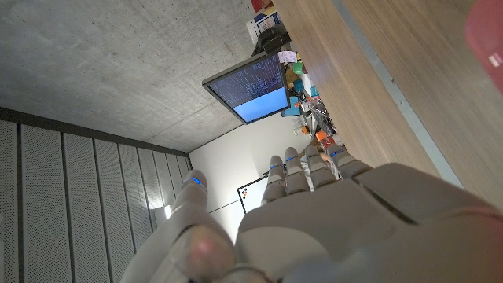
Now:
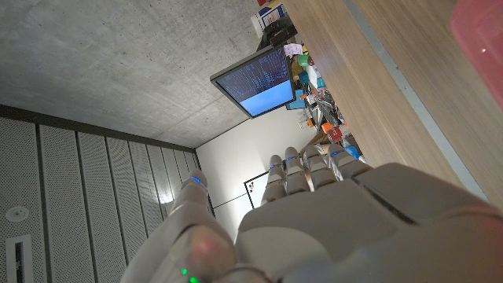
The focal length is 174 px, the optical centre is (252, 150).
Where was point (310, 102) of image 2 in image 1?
[305, 110]
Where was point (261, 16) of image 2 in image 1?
[256, 22]
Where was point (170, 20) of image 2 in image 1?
[163, 22]
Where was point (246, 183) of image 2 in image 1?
[239, 189]
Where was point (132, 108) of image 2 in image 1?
[122, 110]
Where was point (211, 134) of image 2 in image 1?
[204, 139]
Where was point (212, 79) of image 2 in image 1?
[204, 84]
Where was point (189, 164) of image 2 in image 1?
[181, 168]
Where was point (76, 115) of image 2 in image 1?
[62, 115]
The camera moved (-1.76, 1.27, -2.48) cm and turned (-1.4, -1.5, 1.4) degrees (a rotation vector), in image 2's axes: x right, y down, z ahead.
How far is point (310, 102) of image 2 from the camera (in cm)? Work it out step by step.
Same point in image 1: (305, 110)
Lens distortion: small
Without the rotation = (305, 110) rotated by (1.4, 1.5, -1.4) degrees = (309, 104)
Shift in y = 104 - 102 = 2 px, too small to triangulate
Estimated depth ≈ 126.3 cm
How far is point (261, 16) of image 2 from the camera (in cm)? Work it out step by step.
Same point in image 1: (256, 22)
Lens distortion: small, but non-square pixels can throw off triangulation
Estimated depth ≈ 91.2 cm
